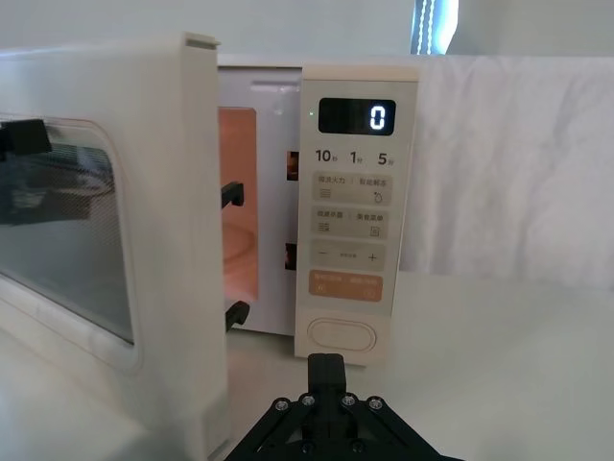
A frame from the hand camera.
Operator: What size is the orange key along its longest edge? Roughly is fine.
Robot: 58 mm
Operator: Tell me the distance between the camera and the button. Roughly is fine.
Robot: 319 mm
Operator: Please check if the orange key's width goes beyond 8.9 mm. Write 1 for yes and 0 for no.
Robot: 1
